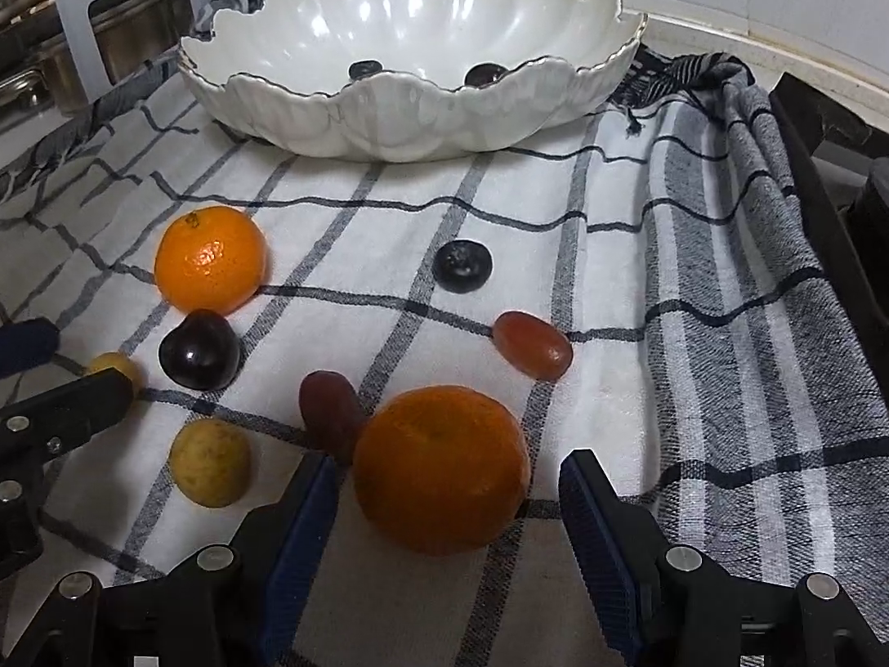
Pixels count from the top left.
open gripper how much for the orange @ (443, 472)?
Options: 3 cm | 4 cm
4 cm
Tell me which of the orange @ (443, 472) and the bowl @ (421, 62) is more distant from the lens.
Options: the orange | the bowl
the bowl
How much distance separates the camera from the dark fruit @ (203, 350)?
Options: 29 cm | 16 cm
16 cm
